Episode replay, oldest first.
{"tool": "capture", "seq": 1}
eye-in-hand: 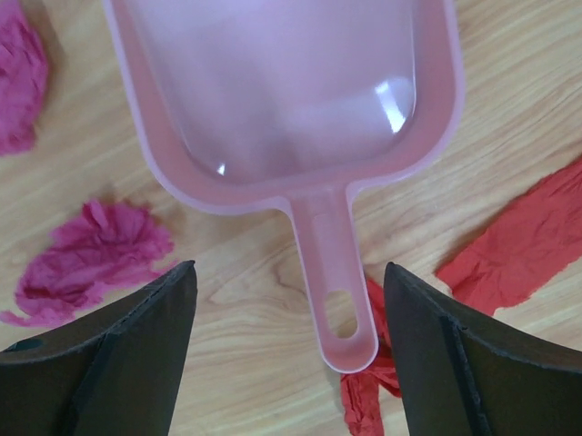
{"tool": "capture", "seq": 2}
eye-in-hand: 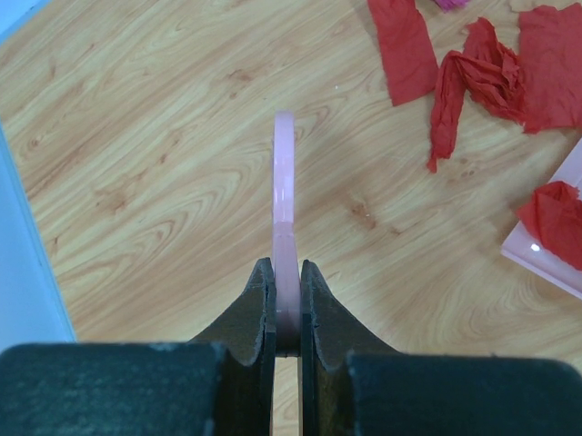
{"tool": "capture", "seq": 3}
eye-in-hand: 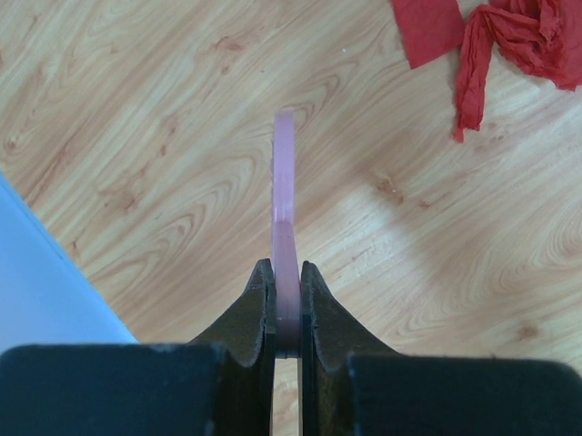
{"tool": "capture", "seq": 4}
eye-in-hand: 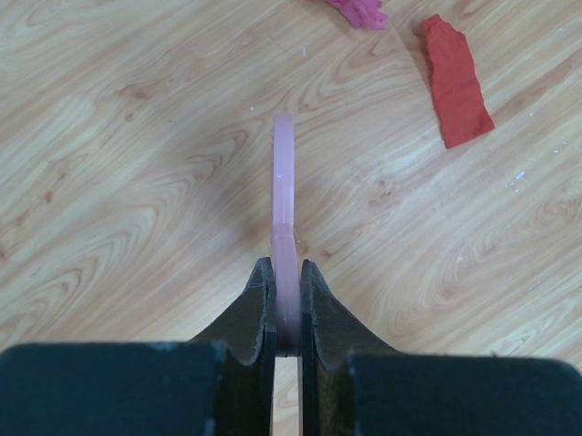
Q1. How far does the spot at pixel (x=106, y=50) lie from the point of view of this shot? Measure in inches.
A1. 12.7

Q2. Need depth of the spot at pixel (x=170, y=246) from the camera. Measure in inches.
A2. 13.4

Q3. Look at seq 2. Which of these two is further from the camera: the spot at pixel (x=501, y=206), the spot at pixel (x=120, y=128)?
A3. spot at pixel (x=120, y=128)

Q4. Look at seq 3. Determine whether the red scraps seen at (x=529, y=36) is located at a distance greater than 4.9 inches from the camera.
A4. Yep.

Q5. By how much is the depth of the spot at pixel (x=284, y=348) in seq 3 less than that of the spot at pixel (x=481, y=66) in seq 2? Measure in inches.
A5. 7.8

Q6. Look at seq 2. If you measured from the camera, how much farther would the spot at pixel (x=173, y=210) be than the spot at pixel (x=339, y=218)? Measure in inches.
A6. 2.0

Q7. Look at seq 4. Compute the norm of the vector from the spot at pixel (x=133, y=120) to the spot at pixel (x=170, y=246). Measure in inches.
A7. 4.3

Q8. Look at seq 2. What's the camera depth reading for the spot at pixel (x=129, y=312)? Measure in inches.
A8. 15.6

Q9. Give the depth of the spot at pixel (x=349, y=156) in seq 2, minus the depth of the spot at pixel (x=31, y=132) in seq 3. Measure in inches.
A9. -2.4

